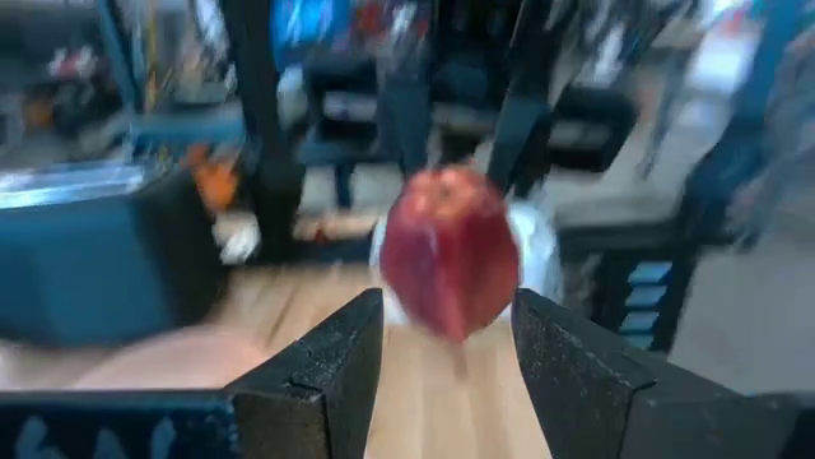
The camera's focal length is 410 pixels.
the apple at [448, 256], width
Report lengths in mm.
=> 54mm
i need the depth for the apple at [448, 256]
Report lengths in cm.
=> 15.1cm
